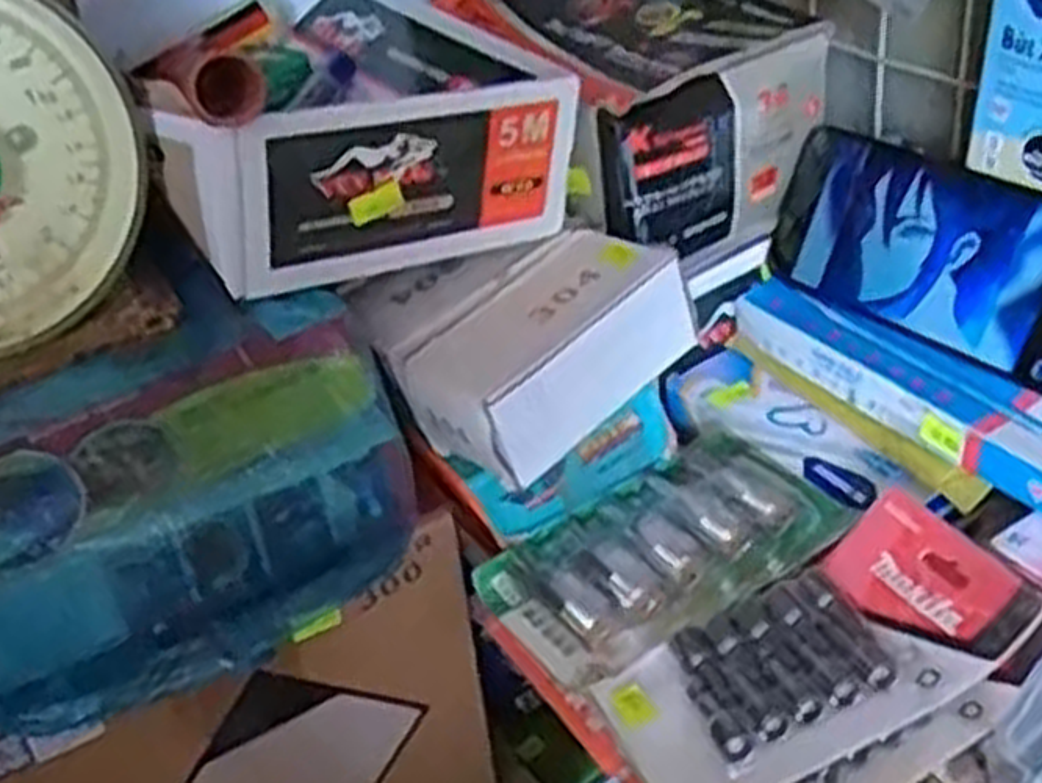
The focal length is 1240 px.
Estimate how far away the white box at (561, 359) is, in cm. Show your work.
Edges: (433, 447), (677, 263)
True size ≈ 12.9 cm
Size in pixels = √((677 − 433)² + (447 − 263)²) = 306 px
Depth = focal length × true size / size in pixels = 1240 × 12.9 / 306 = 52.3 cm
